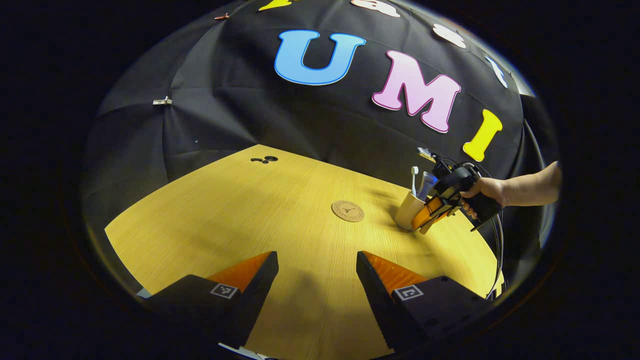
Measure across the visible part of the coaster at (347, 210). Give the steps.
Actual size ≈ 9.0 cm
Edge pixels: (332, 203), (363, 218)
Size in pixels = √((363 − 332)² + (218 − 203)²) = 34 px
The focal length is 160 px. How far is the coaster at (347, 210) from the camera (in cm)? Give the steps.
Depth = focal length × actual size ÷ size in pixels = 160 × 9.0 ÷ 34 = 42.4 cm
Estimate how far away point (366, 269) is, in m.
0.12
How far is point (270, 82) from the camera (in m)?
0.49
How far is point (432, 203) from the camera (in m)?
0.31
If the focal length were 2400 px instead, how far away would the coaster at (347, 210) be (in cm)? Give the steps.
Depth = focal length × actual size ÷ size in pixels = 2400 × 9.0 ÷ 34 = 635.3 cm
